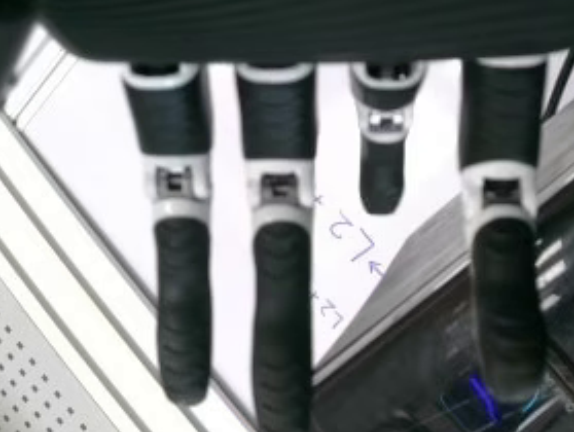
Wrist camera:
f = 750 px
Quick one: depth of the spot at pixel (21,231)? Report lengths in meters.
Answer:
0.295
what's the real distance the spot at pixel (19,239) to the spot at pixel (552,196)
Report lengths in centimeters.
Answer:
24.1
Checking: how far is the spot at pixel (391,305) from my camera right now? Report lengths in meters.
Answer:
0.128
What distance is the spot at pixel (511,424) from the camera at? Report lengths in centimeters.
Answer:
10.7
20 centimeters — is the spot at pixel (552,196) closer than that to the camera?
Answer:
yes
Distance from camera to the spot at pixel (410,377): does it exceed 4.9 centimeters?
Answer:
yes
